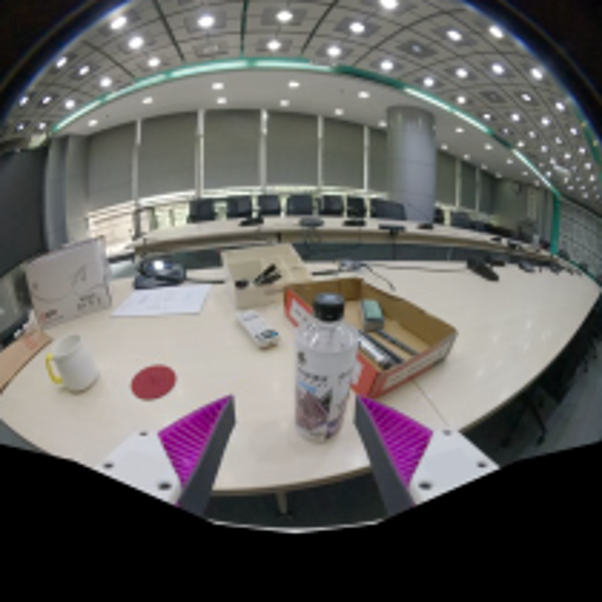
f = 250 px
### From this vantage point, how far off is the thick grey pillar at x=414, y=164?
376 cm

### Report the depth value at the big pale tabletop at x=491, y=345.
48 cm

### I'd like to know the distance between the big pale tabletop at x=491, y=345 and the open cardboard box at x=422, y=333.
21 cm

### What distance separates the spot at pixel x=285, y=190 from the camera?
532 cm

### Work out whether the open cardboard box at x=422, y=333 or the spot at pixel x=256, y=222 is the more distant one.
the spot at pixel x=256, y=222

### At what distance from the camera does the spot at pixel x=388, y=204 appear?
338 cm

